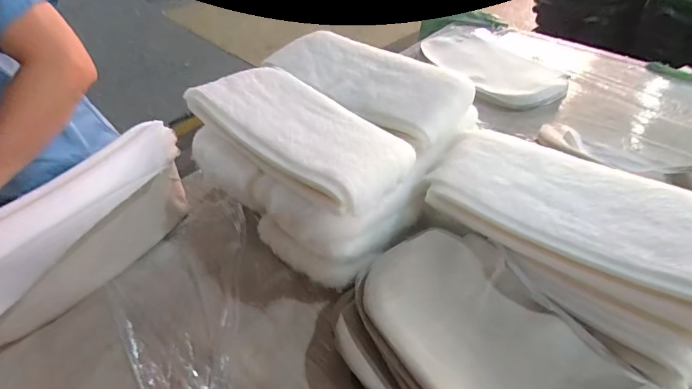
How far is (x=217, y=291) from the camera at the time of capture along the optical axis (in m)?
0.754

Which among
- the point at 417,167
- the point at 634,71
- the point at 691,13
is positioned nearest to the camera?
the point at 417,167

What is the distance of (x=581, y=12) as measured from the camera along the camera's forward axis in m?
1.903

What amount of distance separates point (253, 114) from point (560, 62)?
3.404ft

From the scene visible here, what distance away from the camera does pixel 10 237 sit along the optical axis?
0.635 metres

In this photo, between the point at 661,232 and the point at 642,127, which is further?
the point at 642,127

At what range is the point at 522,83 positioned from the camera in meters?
1.122

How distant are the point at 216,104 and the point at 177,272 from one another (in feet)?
1.074

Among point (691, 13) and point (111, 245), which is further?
point (691, 13)

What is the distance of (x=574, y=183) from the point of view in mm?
682

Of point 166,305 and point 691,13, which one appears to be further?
point 691,13

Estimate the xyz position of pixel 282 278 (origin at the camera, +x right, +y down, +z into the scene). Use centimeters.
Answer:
(-11.8, 15.6, 77.1)

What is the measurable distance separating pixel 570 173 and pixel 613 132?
457 millimetres

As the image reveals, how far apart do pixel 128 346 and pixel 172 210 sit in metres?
0.289

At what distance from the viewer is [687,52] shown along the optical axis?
1647mm

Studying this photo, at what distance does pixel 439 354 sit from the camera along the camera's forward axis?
56.7 cm

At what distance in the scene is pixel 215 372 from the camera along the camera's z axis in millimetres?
655

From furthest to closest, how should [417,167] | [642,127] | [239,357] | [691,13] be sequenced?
[691,13] → [642,127] → [417,167] → [239,357]

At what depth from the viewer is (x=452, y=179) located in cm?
68.2

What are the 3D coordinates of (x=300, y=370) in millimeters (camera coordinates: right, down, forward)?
(-72, 280, 661)

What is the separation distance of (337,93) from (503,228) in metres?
0.428

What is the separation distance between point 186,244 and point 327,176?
1.234 feet

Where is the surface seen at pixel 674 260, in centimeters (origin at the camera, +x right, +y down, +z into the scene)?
(43.7, 8.7, 55.4)
